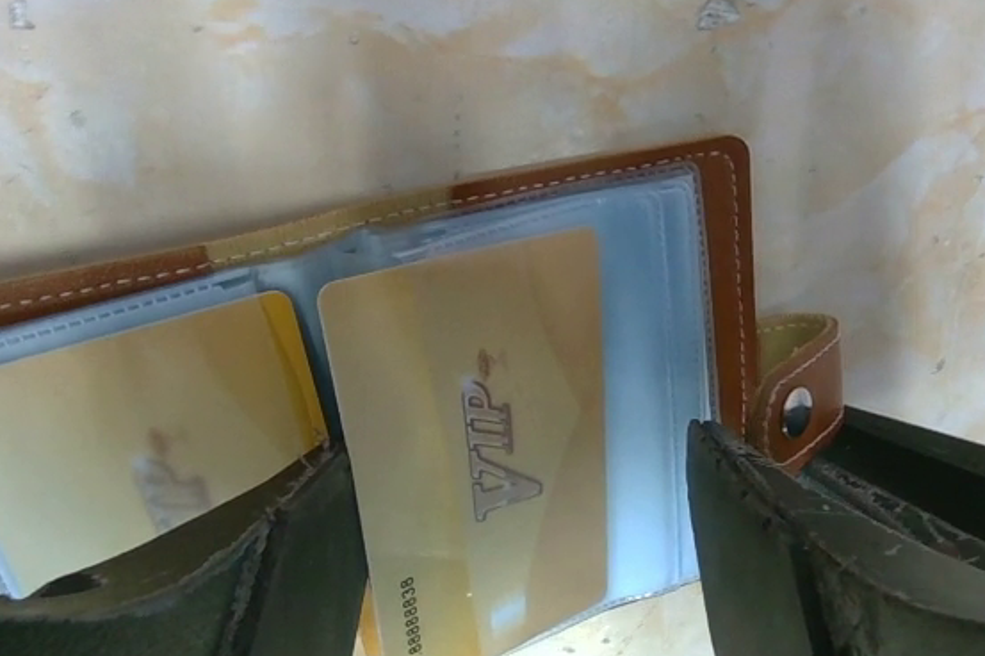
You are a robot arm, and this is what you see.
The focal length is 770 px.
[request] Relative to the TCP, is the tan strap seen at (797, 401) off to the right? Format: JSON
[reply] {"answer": true}
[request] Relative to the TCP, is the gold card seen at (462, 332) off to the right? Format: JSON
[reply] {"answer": false}
